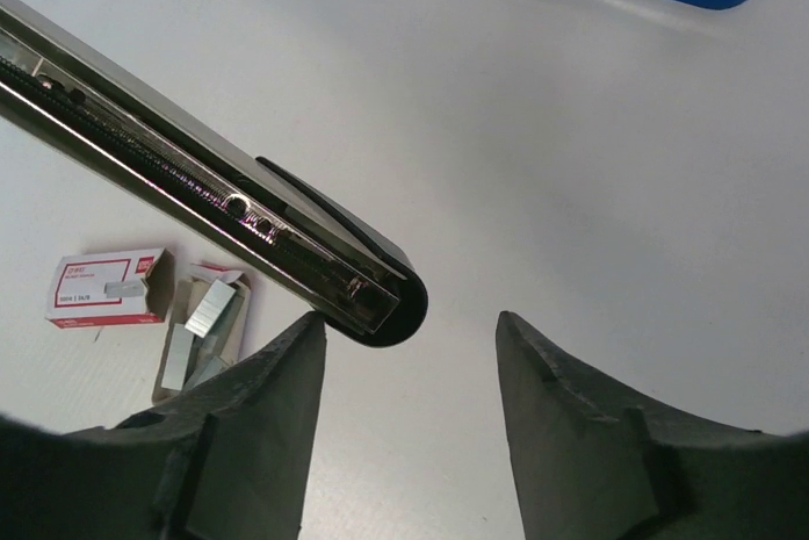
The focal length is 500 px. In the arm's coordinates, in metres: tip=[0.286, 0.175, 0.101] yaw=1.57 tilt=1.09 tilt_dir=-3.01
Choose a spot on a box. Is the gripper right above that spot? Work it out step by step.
Box: at (110, 287)
Going straight down, the gripper lands at: (411, 321)
Error right in the picture ≈ -0.187 m
Error up in the picture ≈ 0.025 m
Picture right, in the arm's axes = (cos(yaw), sin(yaw)) = (cos(1.57), sin(1.57)) = (0.001, 1.000)
Picture up, in the arm's axes = (-sin(yaw), cos(yaw)) = (-1.000, 0.001)
Move = error right · picture right + error up · picture up = -0.187 · (0.001, 1.000) + 0.025 · (-1.000, 0.001) = (-0.025, -0.187) m
Goal = tip + move = (0.286, 0.175) + (-0.025, -0.187) = (0.261, -0.012) m
Length of the move = √((-0.025)² + (-0.187)²) = 0.189 m
Lined up (within 0.02 m)? 0.189 ≥ 0.02, so no
